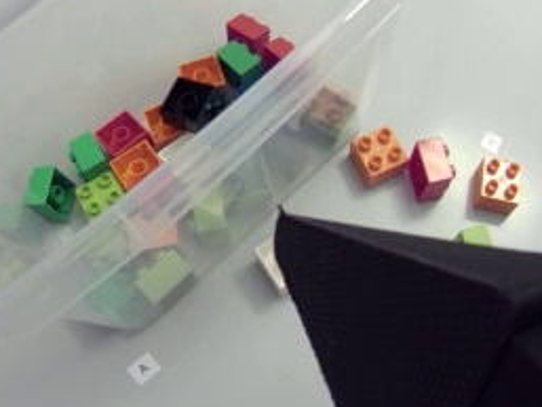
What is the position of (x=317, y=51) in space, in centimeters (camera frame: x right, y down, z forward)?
(1.9, -5.4, 16.9)

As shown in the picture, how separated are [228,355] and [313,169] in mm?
134

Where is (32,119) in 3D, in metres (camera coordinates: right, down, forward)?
(-0.159, -0.054, 0.288)

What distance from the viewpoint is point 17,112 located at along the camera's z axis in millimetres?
277

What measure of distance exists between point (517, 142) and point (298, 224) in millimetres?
315

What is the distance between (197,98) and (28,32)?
122 millimetres

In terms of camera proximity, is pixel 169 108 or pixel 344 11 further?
pixel 169 108

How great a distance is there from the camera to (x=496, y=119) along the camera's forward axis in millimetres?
354

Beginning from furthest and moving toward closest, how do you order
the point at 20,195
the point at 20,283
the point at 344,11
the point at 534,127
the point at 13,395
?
the point at 534,127 > the point at 20,195 > the point at 13,395 > the point at 344,11 > the point at 20,283

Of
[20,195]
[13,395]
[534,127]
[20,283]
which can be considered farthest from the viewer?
[534,127]

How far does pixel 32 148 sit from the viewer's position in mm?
303

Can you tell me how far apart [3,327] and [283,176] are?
182mm

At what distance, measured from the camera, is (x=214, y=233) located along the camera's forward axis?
0.835 ft

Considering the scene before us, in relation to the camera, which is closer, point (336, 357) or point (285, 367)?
point (336, 357)

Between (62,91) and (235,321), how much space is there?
193mm

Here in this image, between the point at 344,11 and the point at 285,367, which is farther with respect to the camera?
the point at 285,367

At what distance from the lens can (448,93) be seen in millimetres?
366

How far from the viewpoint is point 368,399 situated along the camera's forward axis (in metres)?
0.08

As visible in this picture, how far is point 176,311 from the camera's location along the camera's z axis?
1.010ft

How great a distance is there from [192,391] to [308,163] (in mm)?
160

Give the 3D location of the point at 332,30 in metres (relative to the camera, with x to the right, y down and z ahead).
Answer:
(0.025, -0.062, 0.171)

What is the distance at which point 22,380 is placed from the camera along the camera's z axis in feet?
0.94

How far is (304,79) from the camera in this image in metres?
0.17
